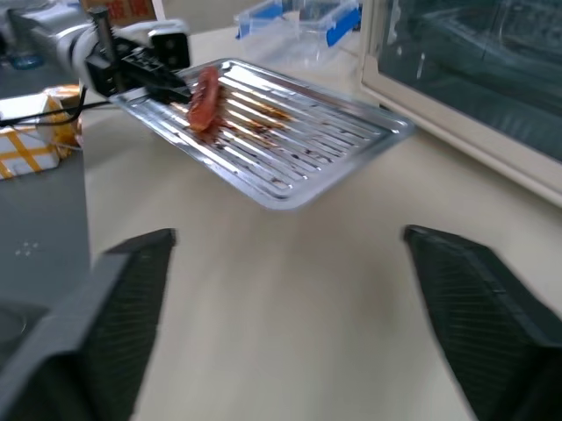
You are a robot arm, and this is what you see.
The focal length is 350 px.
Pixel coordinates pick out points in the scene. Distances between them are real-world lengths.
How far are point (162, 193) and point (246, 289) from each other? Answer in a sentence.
The distance is about 135 mm.
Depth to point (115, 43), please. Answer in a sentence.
I'd estimate 307 mm.
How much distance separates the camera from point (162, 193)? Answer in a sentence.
It's roughly 313 mm from the lens.
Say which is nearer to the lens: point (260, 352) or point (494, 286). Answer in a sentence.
Point (494, 286) is nearer the lens.
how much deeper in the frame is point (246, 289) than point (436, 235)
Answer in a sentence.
Point (246, 289) sits 141 mm further back.
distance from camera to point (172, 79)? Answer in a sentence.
It's 299 mm away.
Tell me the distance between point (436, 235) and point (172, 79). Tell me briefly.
roughly 276 mm
